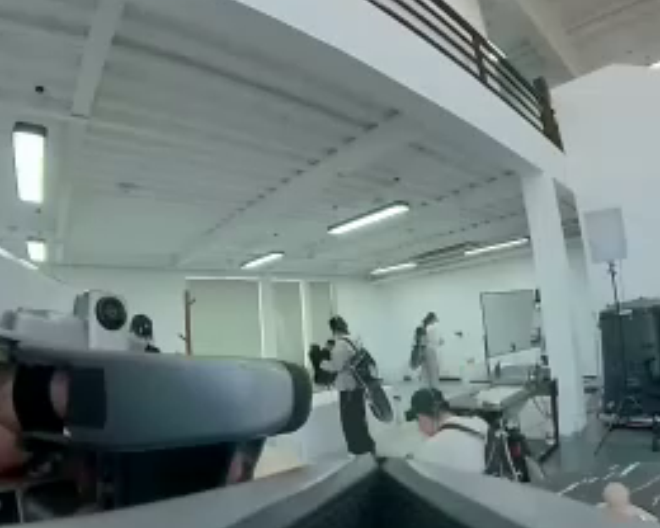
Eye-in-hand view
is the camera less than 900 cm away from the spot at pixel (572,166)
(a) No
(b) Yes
(b)
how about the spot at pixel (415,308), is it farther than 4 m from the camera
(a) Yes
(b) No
(a)
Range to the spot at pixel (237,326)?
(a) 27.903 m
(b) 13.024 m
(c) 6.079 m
(c)
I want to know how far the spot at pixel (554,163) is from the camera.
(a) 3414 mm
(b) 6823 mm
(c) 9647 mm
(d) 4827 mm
(a)
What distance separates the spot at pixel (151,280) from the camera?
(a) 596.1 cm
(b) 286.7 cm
(a)
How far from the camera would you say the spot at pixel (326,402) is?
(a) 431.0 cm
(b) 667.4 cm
(a)
